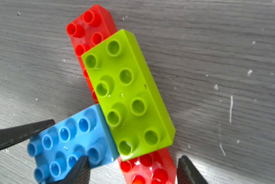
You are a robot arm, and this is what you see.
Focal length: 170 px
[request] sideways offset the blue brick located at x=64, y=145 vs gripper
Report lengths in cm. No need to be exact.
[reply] 5 centimeters to the left
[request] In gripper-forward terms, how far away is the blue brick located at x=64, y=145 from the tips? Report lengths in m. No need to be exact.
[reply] 0.01 meters
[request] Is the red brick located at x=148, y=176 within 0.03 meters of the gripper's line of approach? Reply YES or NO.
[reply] YES
